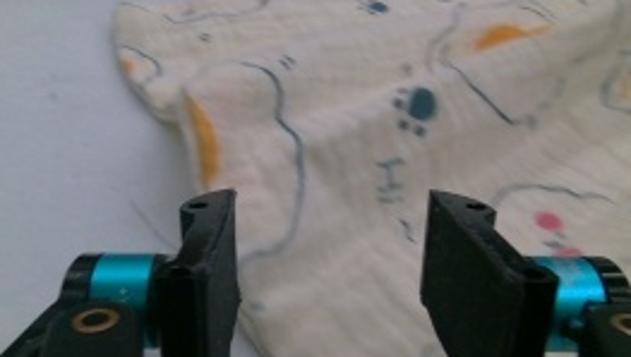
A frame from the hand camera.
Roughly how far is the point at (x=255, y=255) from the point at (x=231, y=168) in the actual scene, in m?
The distance is about 0.026 metres.
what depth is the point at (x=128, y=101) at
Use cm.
It's roughly 18.5 centimetres from the lens.
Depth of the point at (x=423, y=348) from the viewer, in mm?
The point at (x=423, y=348) sits about 137 millimetres away.
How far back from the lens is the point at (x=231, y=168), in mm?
That's 151 millimetres.
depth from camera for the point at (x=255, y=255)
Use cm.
The camera is 14.4 centimetres from the point at (x=255, y=255).
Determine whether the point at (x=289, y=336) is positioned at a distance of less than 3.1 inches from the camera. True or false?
false
